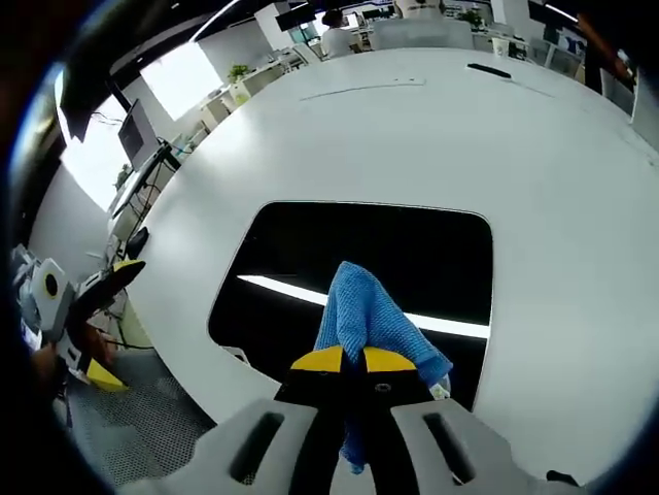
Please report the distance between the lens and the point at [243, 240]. Around 21.6 cm
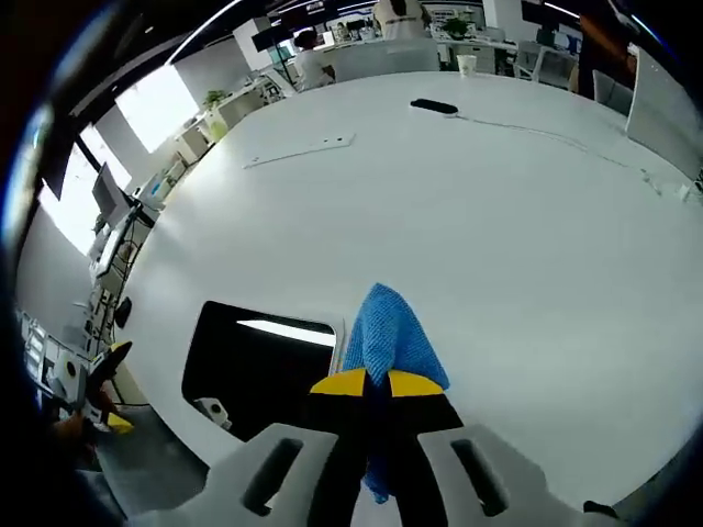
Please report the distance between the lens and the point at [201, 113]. Around 280.3 cm
